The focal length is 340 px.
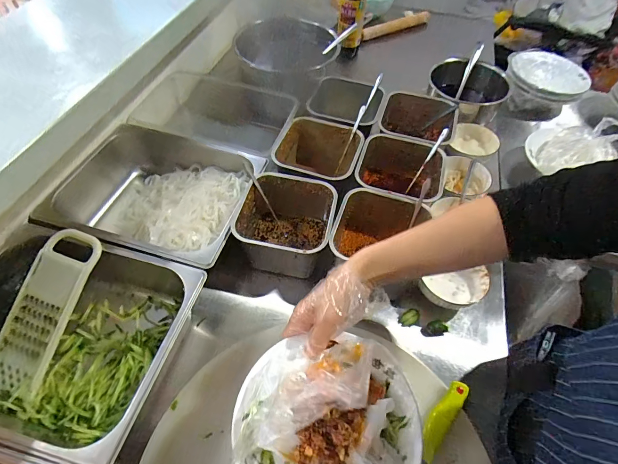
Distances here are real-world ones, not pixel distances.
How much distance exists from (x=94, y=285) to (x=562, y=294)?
3.111 ft

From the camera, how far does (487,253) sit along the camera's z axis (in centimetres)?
39.8

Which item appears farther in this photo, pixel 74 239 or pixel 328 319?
pixel 74 239

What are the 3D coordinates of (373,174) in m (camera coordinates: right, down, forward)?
(0.141, -0.126, 0.750)

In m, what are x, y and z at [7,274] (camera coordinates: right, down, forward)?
(-0.456, 0.065, 0.519)

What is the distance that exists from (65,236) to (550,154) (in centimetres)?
95.1

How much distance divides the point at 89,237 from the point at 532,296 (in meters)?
0.905

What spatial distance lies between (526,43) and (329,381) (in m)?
2.740

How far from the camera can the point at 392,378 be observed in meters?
0.383

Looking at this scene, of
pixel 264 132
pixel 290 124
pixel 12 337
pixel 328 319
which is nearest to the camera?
pixel 328 319

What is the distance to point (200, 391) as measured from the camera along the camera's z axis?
490mm

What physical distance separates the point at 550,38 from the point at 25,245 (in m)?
2.840

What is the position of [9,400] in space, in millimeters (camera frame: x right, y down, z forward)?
(-417, 234, 477)

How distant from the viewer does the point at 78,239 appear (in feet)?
1.761

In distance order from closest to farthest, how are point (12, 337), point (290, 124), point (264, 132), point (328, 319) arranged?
point (328, 319), point (12, 337), point (290, 124), point (264, 132)

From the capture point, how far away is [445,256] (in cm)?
40.2

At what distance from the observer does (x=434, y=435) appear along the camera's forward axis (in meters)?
0.468

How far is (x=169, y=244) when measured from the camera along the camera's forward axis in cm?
57.7

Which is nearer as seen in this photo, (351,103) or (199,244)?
(199,244)

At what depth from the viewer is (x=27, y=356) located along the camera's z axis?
496 mm

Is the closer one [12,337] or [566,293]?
[12,337]

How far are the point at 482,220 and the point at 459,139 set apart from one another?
1.620 feet

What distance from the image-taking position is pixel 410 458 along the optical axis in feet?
1.113
